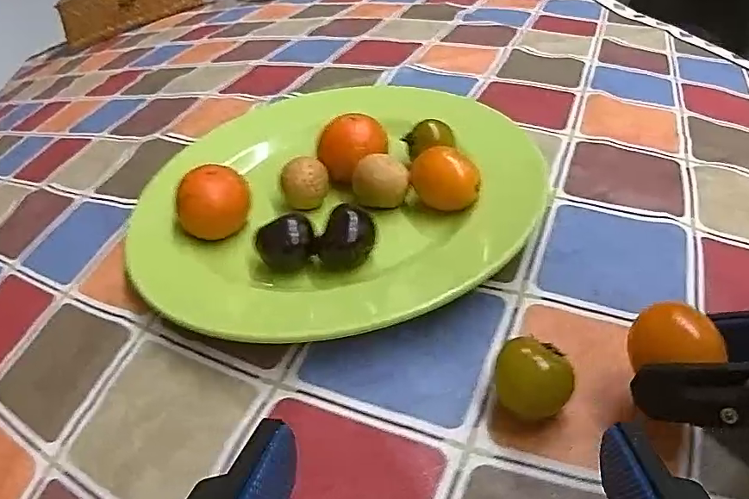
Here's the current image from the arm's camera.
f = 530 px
Operator: So which is further, the green plate at (427, 258) or the green tomato at (533, 379)? Reply in plain English.
Robot: Depth comparison of the green plate at (427, 258) and the green tomato at (533, 379): the farther is the green plate.
Operator: For my lab report, what is the width of the green tomato at (533, 379)? No need to be exact. Reply in plain English.
Robot: The real-world width of the green tomato at (533, 379) is close to 3 cm.
Operator: Find the distance between the green plate at (427, 258) and the green tomato at (533, 379). No need to be exact. Reply in plain English.
Robot: The segment joining the green plate at (427, 258) and the green tomato at (533, 379) has a length of 8 cm.
